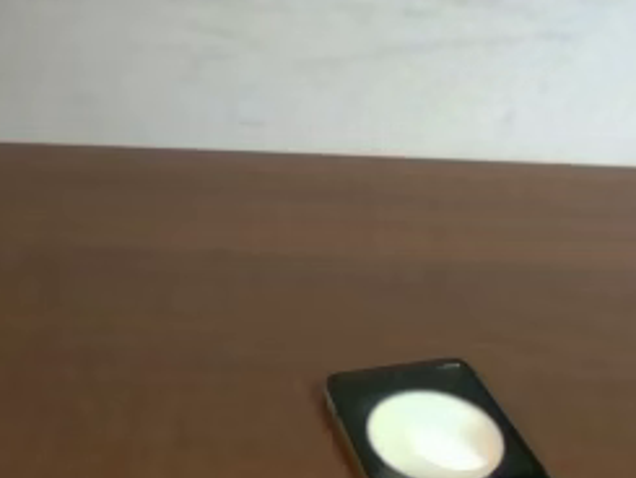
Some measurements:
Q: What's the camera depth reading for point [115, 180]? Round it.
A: 23 inches
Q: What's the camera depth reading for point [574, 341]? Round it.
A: 17 inches
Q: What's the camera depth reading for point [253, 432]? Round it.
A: 14 inches
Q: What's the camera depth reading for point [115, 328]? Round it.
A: 17 inches
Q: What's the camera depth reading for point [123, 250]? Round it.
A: 19 inches
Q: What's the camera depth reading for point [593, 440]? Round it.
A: 15 inches
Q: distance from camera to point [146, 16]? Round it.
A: 23 inches
